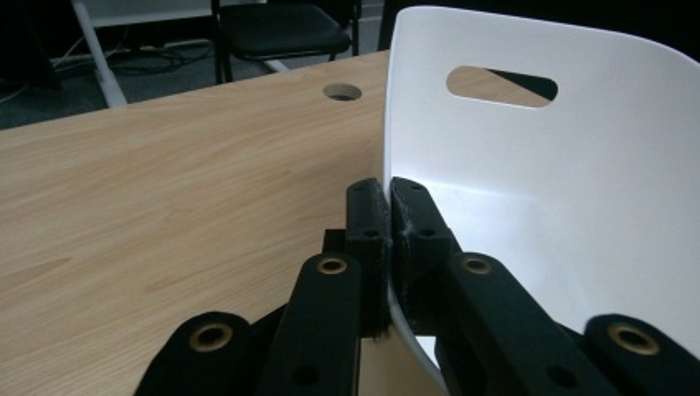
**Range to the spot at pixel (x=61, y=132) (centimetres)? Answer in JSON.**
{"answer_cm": 34.5}

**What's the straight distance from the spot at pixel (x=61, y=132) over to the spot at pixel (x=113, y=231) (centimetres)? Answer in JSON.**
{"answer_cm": 15.8}

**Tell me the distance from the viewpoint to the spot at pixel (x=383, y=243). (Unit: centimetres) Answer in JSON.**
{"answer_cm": 7.8}

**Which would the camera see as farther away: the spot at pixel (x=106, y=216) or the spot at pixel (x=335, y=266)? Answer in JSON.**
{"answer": "spot at pixel (x=106, y=216)"}

